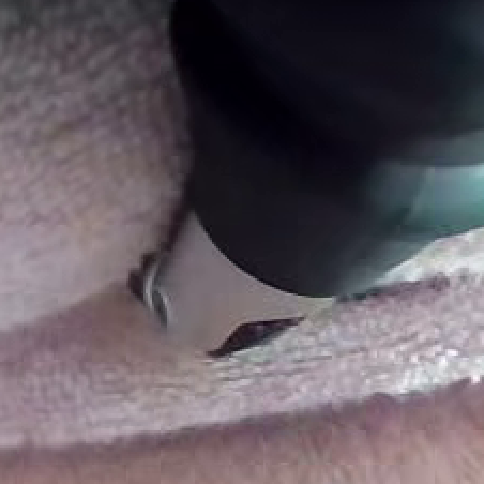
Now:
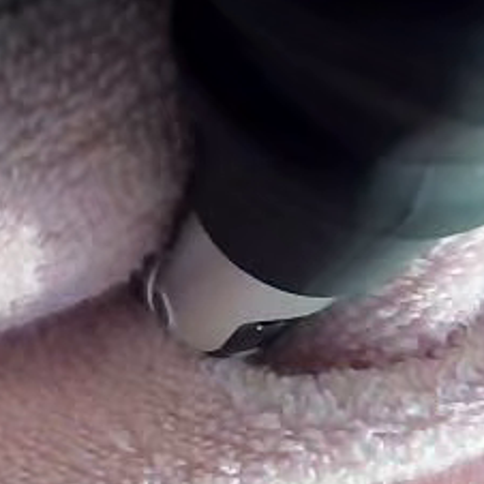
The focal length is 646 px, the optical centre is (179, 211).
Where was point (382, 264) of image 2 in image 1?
moved
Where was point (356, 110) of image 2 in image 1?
on the gripper
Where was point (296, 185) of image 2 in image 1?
on the gripper
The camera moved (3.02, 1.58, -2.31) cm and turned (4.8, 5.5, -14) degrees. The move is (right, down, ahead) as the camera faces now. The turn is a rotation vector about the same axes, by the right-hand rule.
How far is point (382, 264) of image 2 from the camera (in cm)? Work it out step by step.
Match in image 1: it moved, so can't triangulate
Estimated depth: about 7.3 cm
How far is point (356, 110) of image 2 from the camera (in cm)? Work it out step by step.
Match in image 1: it moves with the camera, so can't triangulate
Estimated depth: about 6.3 cm
